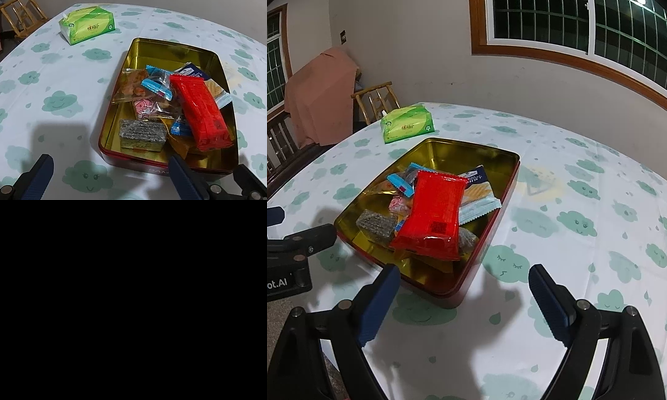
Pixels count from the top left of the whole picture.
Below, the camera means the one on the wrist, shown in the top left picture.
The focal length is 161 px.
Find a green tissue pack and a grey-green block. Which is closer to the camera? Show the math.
Green tissue pack: at (87, 25), depth ~ 36.3 cm
Grey-green block: at (142, 134), depth ~ 19.0 cm
Depths: 19.0 < 36.3
Closer to the camera: grey-green block
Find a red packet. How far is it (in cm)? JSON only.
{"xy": [198, 107], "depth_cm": 16.7}
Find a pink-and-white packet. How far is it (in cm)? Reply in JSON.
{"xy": [143, 108], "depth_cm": 22.6}
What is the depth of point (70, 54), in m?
0.36
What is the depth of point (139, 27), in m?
0.41
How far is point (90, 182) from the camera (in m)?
0.20
